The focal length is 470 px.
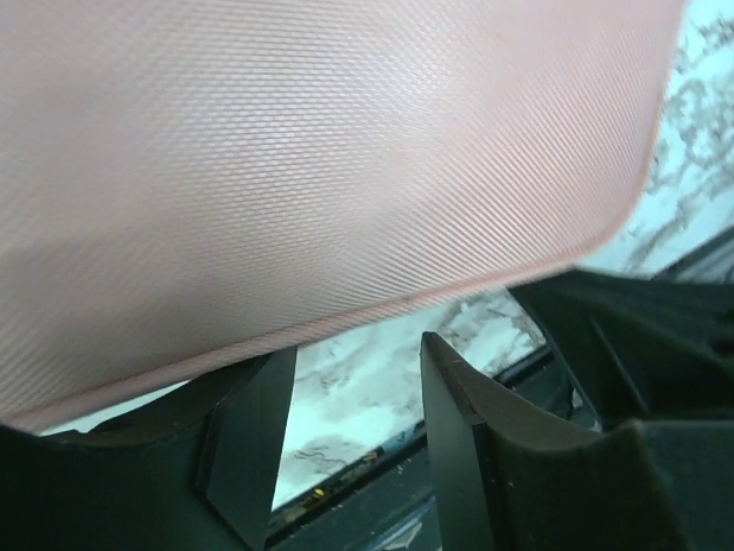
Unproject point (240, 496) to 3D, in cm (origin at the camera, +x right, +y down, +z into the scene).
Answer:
(-2.5, 4.3, 8.9)

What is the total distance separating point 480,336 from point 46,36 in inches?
11.13

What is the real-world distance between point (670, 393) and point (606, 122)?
0.114 m

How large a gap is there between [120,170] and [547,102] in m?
0.109

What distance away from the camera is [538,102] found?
12.8 centimetres

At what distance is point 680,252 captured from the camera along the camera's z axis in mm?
455

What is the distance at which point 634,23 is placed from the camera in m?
0.136

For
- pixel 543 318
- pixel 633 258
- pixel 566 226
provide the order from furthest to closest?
pixel 633 258 > pixel 543 318 > pixel 566 226

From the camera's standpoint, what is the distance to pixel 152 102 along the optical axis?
0.293ft

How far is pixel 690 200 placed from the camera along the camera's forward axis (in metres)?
0.428

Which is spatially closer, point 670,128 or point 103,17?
point 103,17

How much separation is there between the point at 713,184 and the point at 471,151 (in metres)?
0.448

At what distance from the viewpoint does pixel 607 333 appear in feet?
0.614

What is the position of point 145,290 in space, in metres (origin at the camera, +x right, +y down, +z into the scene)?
(-0.047, 0.003, 0.099)

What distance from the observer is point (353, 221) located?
114 millimetres

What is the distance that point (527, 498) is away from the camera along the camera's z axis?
5.2cm

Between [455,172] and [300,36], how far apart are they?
0.051 meters

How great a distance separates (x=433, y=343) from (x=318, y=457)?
0.571 ft

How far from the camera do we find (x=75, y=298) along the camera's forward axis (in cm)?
9.4

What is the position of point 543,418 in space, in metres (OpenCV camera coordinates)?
(0.030, 0.024, 0.078)

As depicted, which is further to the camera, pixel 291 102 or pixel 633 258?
pixel 633 258

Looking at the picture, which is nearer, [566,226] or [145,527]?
[145,527]

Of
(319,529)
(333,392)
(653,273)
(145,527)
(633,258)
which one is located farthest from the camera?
(653,273)
